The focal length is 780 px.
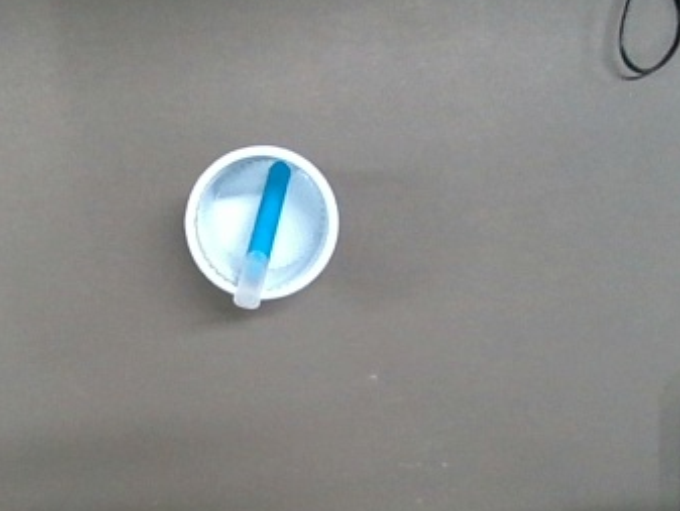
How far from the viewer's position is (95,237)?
21.95 inches

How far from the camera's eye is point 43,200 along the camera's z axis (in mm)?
552

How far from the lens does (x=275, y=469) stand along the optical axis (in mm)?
584

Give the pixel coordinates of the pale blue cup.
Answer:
[313,231]

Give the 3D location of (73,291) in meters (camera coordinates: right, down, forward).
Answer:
(-0.198, 0.026, 0.560)

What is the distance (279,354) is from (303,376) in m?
0.025

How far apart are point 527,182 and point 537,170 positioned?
0.010m

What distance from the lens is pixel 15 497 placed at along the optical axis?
570 mm

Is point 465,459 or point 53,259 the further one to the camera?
point 465,459

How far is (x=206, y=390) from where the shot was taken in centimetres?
57.4

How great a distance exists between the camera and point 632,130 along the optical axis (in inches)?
22.83

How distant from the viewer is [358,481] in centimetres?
58.9

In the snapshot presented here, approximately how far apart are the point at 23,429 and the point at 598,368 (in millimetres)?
433

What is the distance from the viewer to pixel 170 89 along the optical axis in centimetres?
55.3

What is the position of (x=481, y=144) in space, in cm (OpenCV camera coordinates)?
(9.6, -7.6, 57.3)

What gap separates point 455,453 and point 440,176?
0.205m

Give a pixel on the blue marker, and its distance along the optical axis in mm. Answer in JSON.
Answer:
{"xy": [269, 219], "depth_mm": 504}
